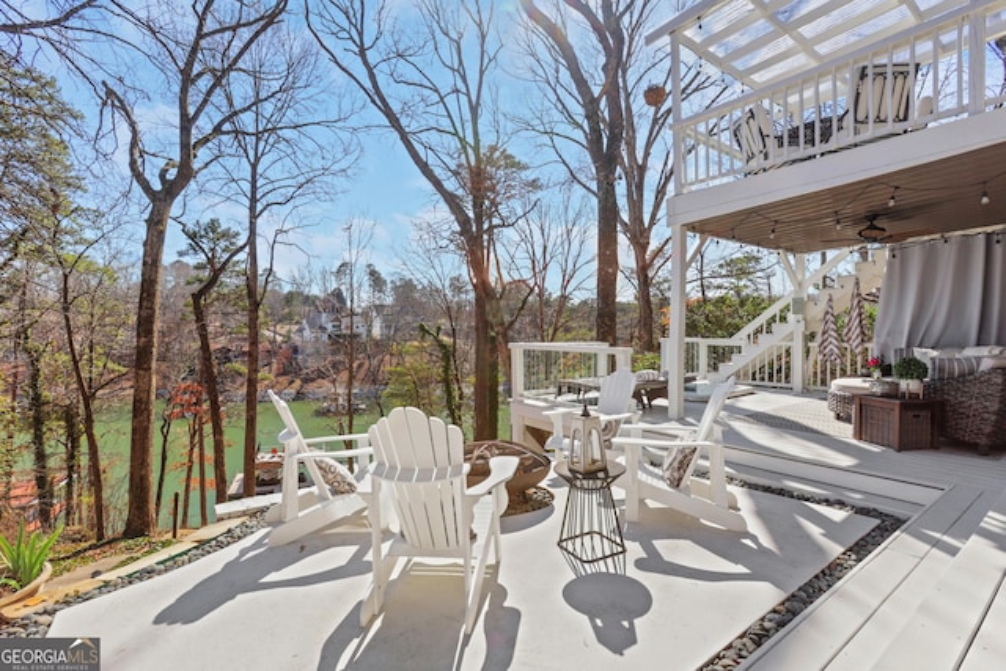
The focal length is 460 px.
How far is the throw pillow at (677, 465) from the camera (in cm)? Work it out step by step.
Endpoints: (692, 447), (672, 488)
Real size ≈ 34.0 cm
Size in the image = √((692 − 672)² + (488 − 447)²) = 46 px
Depth = focal length × real size ÷ size in the image = 460 × 34.0 ÷ 46 = 340.0 cm
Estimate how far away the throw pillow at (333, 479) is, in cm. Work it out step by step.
Endpoints: (322, 458), (346, 494)
Real size ≈ 32.4 cm
Size in the image = √((346 − 322)² + (494 − 458)²) = 43 px
Depth = focal length × real size ÷ size in the image = 460 × 32.4 ÷ 43 = 346.6 cm
